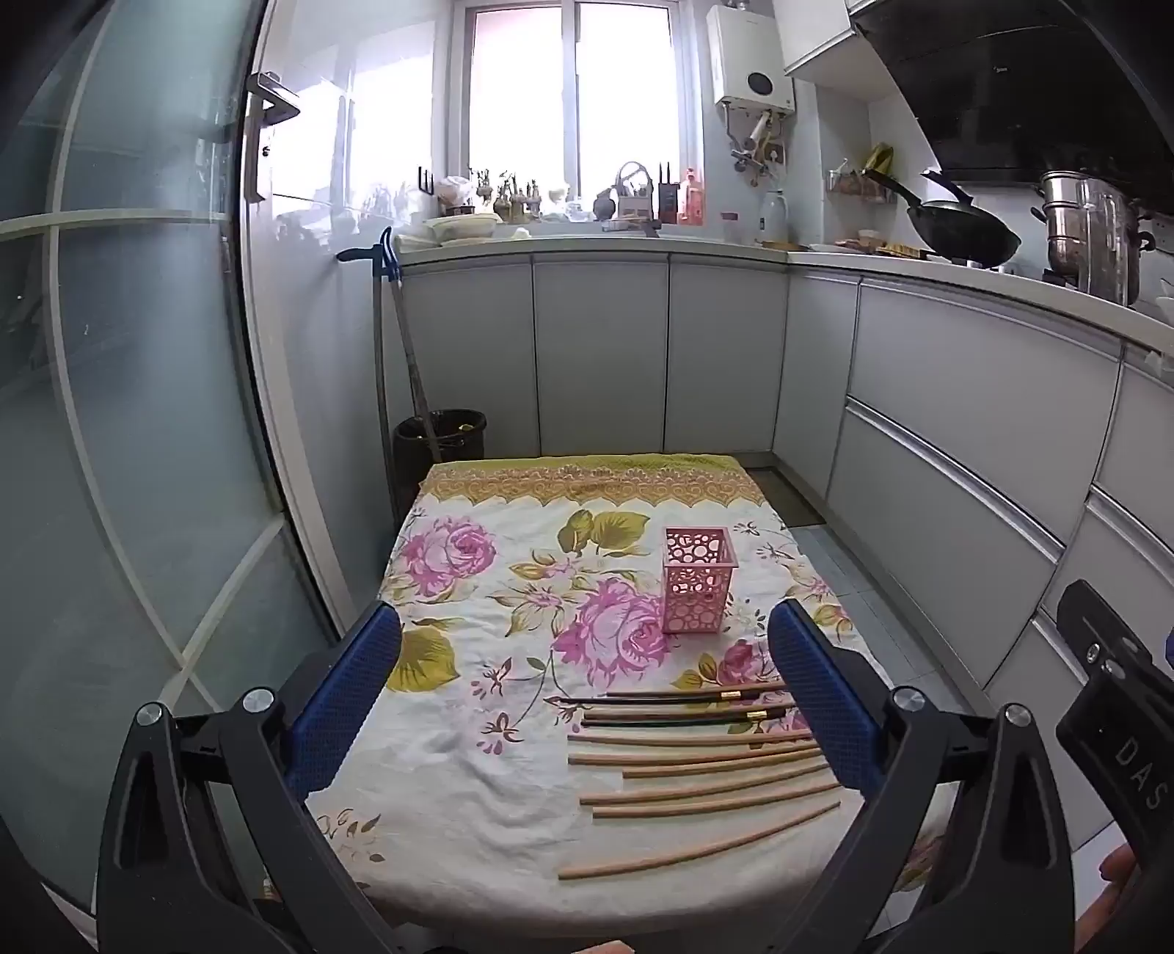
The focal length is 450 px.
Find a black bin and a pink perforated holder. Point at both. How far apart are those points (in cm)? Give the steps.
Black bin: at (413, 452), depth ≈ 111.5 cm
Pink perforated holder: at (698, 601), depth ≈ 46.7 cm
Offset across the image ≈ 60.6 cm
Depth offset = 111.5 − 46.7 = 64.8 cm
Distance = √(offset across the image² + depth offset²) = √(60.6² + 64.8²) = 88.7 cm
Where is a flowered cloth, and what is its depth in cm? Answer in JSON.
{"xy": [523, 594], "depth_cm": 55.6}
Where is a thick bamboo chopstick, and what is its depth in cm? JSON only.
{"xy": [764, 833], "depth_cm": 26.0}
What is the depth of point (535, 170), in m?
1.622
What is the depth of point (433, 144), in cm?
140.8
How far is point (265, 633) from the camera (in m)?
0.397
